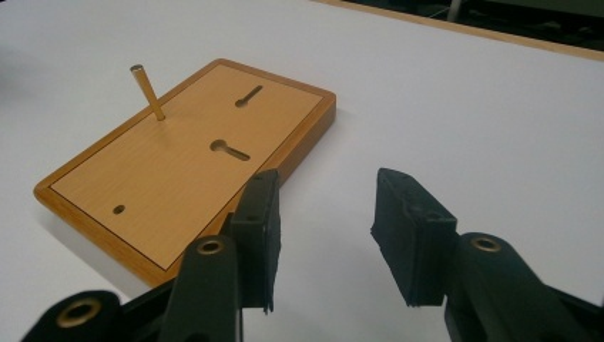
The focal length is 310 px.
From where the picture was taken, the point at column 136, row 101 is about 10.7 inches away.
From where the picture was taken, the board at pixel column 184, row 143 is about 8.0 inches away.
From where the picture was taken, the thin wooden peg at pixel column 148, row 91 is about 8.0 inches away.
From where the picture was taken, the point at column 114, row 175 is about 7.4 inches away.
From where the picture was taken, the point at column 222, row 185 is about 7.1 inches away.
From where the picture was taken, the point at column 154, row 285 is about 5.7 inches away.
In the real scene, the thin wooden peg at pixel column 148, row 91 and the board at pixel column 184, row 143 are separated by 1.6 inches, point to point.
